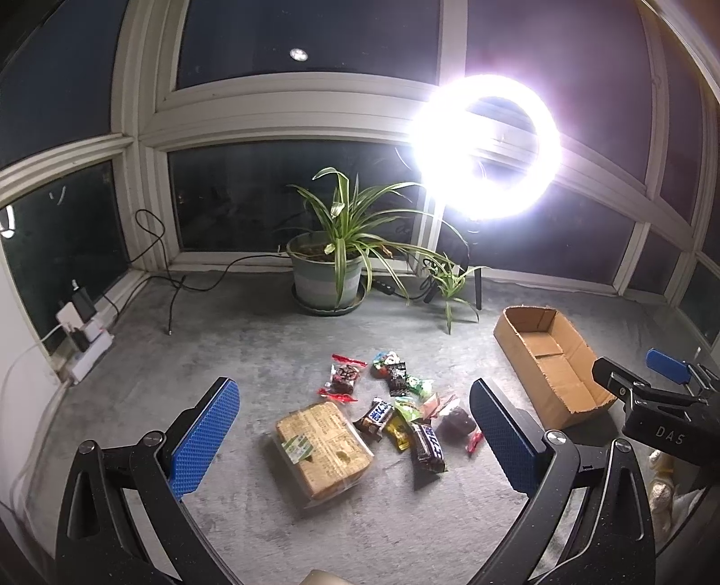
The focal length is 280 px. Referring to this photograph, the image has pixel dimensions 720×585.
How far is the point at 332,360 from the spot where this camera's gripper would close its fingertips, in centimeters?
31.4

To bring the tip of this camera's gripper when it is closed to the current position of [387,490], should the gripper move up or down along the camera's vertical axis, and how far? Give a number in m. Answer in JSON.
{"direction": "down", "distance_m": 0.186}

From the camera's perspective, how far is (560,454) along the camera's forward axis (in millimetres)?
55

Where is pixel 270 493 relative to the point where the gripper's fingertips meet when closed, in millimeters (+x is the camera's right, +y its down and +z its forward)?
(-95, 185, 115)

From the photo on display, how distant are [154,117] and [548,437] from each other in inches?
30.59

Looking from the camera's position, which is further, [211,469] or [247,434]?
[247,434]

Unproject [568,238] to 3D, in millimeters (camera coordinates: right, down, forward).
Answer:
(667, -188, 664)

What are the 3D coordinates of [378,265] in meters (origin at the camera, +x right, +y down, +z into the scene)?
(0.058, -0.082, 0.687)

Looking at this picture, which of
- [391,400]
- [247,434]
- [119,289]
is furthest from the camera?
[119,289]

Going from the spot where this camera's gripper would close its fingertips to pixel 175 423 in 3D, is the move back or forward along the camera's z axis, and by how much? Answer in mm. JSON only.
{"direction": "back", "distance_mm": 59}

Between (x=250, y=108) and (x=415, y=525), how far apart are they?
0.722 meters

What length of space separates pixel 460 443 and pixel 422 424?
6.2 cm

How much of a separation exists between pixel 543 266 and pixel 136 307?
3.666ft

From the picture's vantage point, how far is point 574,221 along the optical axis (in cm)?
62.9

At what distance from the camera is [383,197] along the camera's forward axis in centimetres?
61.0

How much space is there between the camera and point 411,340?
0.490 meters

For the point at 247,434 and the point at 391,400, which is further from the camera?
the point at 391,400

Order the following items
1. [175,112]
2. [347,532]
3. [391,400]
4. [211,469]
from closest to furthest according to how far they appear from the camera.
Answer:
[347,532], [211,469], [391,400], [175,112]

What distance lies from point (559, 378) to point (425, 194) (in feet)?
1.589

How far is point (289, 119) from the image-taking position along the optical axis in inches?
18.00

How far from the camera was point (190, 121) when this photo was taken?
0.430 meters

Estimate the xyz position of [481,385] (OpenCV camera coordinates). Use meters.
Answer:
(0.051, 0.035, 0.100)

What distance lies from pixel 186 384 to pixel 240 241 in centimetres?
42.7

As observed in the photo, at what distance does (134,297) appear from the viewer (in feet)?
1.689

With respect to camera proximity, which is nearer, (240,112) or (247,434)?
(247,434)

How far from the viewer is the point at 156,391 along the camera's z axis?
33.0cm

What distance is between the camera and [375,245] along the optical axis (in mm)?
491
